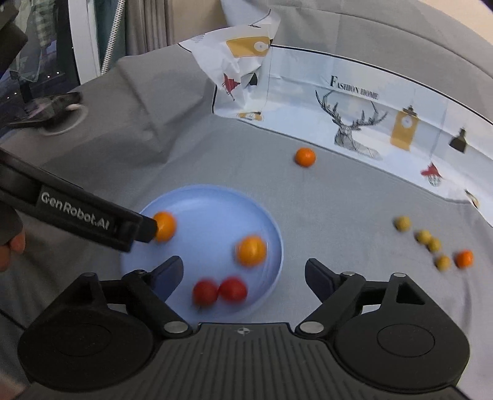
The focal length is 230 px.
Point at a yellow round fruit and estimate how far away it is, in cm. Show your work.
Pixel: (250, 250)
Endpoints: (236, 258), (265, 243)
Apparent size = sqrt((265 - 236)^2 + (258 - 243)^2) = 33 px
Real size ≈ 3.8 cm
Distance from the camera = focal length * real size / apparent size = 230 * 3.8 / 33 = 26.5 cm
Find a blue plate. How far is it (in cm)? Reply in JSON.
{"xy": [214, 217], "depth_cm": 31.5}
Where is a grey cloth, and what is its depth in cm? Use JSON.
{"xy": [151, 136], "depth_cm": 33.9}
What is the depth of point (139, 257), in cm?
26.4
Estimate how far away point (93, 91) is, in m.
0.262
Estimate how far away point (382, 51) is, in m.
0.377
